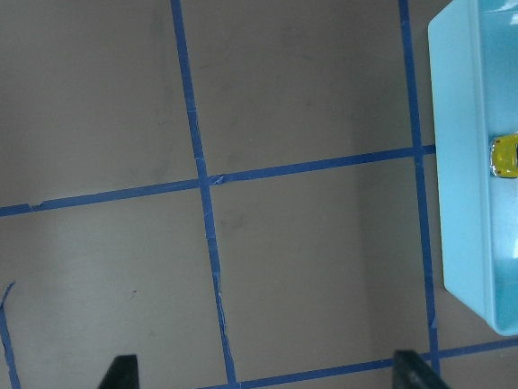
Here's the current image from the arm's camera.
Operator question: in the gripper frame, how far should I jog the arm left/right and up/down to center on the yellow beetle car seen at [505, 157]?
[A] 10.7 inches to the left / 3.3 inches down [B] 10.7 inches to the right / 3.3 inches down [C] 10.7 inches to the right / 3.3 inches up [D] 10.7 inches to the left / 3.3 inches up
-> C
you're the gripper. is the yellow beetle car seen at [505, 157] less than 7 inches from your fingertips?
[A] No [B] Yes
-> A
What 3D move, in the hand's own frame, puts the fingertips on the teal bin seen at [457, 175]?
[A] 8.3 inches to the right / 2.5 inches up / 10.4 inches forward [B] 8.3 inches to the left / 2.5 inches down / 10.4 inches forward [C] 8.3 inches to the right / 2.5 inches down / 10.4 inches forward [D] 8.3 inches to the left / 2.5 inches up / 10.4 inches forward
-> A
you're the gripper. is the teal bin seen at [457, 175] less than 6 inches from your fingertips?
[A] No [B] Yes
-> A
